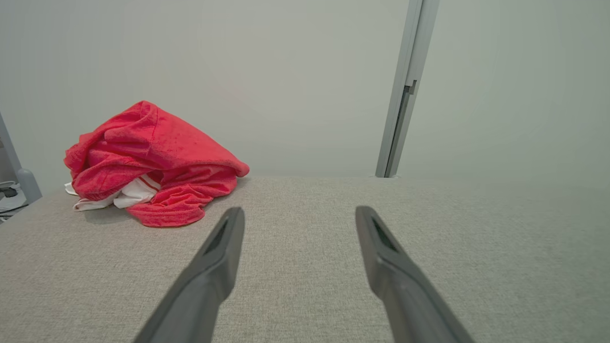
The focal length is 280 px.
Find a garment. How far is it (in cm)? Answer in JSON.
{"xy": [153, 164], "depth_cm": 32.1}
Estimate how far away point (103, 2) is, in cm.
57.1
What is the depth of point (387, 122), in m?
0.752
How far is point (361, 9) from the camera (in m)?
0.619
